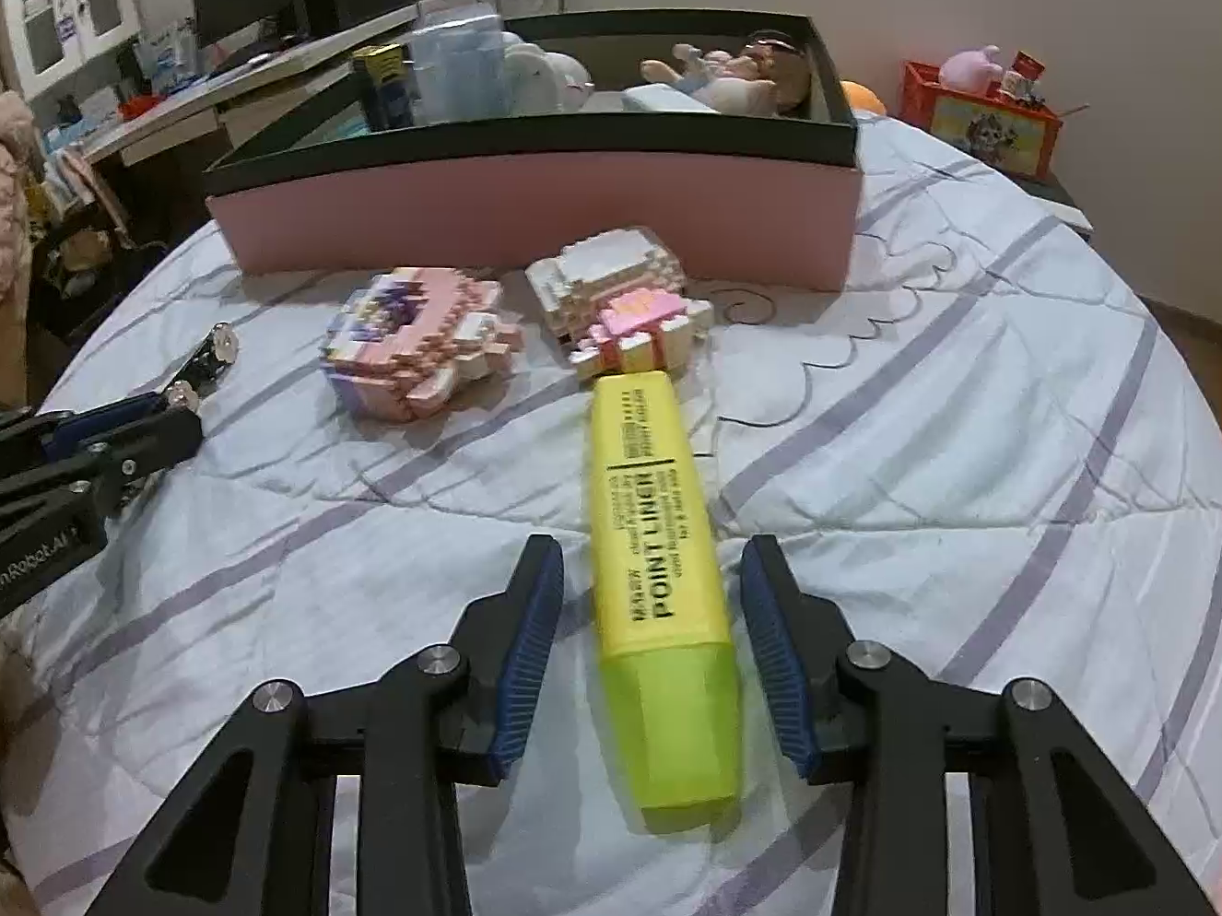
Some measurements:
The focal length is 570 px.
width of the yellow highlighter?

Roughly 2.5 cm

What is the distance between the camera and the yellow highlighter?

Roughly 9.5 cm

